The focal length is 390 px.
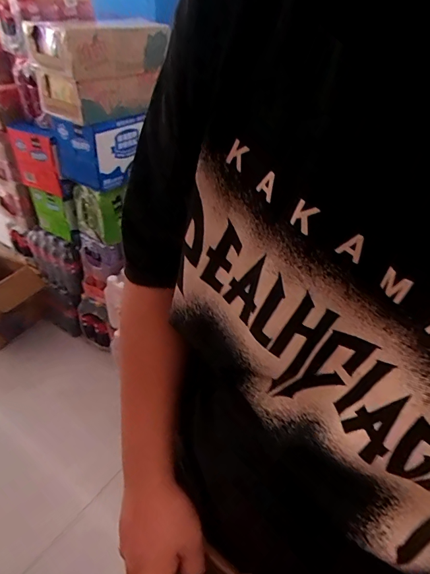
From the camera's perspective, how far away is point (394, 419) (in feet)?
0.679

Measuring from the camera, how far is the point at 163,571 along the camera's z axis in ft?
1.144

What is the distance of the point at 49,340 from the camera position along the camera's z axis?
1.781m

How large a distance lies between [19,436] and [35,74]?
1317 mm

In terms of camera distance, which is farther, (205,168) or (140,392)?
(140,392)

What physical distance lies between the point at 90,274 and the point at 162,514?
1.213m

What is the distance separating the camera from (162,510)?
0.363m

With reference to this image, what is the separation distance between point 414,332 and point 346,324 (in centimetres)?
4.2

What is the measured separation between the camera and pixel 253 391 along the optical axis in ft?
0.950

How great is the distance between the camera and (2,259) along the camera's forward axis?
154.8cm

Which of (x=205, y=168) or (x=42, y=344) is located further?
(x=42, y=344)

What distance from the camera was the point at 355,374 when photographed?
237 mm

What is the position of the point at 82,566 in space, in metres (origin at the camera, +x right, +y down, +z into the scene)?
(-0.363, 0.767, 1.075)

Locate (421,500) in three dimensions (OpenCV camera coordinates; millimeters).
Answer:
(121, 125, 230)

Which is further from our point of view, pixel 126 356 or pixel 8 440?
pixel 8 440

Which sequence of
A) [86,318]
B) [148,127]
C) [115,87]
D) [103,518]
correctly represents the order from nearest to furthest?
1. [148,127]
2. [115,87]
3. [103,518]
4. [86,318]

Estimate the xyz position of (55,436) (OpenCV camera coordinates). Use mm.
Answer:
(-686, 644, 1687)

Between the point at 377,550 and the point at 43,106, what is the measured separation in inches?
49.81

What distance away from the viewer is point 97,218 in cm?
128.7

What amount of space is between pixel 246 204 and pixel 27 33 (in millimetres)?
1107

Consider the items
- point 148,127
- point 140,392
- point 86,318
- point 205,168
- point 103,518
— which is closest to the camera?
point 205,168

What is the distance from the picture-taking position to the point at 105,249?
1305mm

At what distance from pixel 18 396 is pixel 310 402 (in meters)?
1.668
